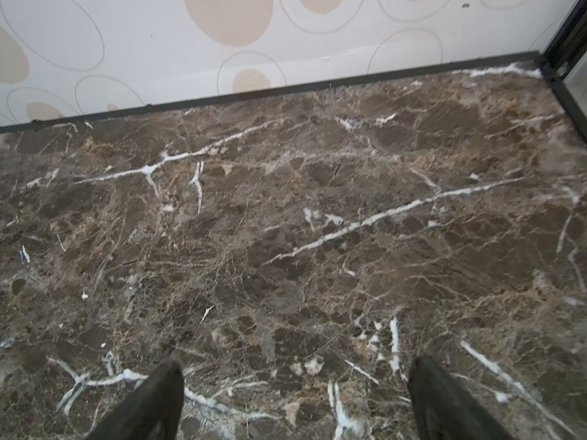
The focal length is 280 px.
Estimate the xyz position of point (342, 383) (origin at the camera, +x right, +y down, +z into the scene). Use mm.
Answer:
(40, 125, 237)

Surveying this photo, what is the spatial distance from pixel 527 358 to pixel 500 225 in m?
0.11

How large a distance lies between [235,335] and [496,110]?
370 mm

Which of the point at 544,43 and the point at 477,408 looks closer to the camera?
the point at 477,408

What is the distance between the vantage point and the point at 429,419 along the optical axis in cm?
8.3

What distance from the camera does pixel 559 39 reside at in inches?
14.09

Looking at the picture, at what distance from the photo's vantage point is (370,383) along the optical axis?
9.21 inches

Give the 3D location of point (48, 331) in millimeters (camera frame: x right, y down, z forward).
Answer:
(-245, 104, 291)

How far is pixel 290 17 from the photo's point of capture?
34.9 centimetres

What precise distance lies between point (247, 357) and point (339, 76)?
364mm

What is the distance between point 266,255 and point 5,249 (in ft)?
1.03

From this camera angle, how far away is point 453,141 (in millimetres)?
316

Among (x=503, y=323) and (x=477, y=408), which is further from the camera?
(x=503, y=323)

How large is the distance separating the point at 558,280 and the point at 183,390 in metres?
0.30

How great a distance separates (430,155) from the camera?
31.4 centimetres

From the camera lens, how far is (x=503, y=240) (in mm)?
264

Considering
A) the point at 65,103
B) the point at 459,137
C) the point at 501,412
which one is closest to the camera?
the point at 501,412

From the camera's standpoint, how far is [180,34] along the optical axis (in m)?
0.36

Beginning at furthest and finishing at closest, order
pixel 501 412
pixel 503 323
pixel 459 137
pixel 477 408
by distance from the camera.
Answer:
pixel 459 137 → pixel 503 323 → pixel 501 412 → pixel 477 408

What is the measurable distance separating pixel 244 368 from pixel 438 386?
0.21m

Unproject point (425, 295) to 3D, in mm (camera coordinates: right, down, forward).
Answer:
(119, 63, 255)

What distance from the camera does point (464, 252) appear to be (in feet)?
0.87
